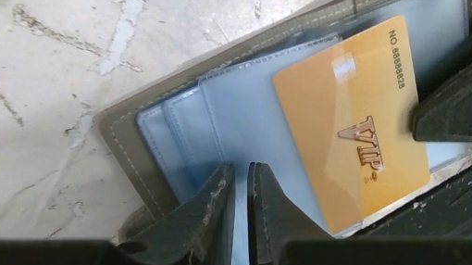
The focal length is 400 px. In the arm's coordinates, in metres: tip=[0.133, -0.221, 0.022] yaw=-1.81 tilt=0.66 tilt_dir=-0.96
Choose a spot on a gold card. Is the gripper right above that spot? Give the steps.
Gold card: pixel (345, 92)
Going straight down, the gripper lands at: (230, 156)
Offset right in the image ≈ 0.041 m
Offset up in the image ≈ 0.026 m
Image right, in the arm's axes = (cos(yaw), sin(yaw)) = (cos(-1.81), sin(-1.81)) = (-0.237, -0.972)
Image up, in the arm's axes = (-sin(yaw), cos(yaw)) = (0.972, -0.237)
Move = offset right × image right + offset up × image up = 0.041 × (-0.237, -0.972) + 0.026 × (0.972, -0.237) = (0.016, -0.046) m
Target = tip + move = (0.133, -0.221) + (0.016, -0.046) = (0.149, -0.267) m
Length of the move = √(0.016² + (-0.046)²) = 0.049 m
Lined up (within 0.02 m)? 0.049 ≥ 0.02, so no
